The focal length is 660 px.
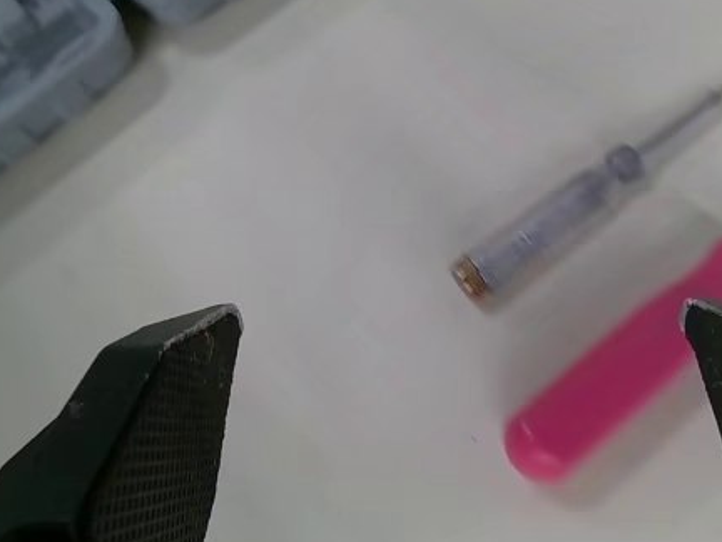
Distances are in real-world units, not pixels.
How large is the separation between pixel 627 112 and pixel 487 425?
0.117 meters

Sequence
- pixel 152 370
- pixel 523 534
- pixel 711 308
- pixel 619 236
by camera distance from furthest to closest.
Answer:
1. pixel 619 236
2. pixel 523 534
3. pixel 711 308
4. pixel 152 370

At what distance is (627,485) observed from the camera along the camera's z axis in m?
0.171

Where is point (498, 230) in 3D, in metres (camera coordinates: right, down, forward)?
(0.044, -0.013, 0.207)

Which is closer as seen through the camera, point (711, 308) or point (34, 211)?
point (711, 308)

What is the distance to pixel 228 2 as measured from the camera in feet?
0.864

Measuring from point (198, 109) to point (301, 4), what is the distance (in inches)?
2.36

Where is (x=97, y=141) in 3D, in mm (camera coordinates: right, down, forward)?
(-96, -47, 246)

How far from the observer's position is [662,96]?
0.216 meters

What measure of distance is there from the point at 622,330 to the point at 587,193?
0.159 feet

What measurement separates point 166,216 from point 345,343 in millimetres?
79

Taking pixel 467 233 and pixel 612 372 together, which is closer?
pixel 612 372

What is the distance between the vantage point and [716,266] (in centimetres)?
18.0

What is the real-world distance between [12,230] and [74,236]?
0.024m

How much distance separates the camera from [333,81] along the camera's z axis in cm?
24.1

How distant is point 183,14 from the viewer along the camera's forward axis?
0.253 m

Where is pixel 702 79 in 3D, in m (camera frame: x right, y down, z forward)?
(0.118, -0.066, 0.217)

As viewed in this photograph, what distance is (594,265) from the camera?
0.198 m

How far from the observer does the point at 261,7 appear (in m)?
0.261

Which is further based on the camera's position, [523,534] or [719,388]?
[523,534]

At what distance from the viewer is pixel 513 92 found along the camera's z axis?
0.226 meters

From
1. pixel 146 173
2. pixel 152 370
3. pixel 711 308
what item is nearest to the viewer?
pixel 152 370

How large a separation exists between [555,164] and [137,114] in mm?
153
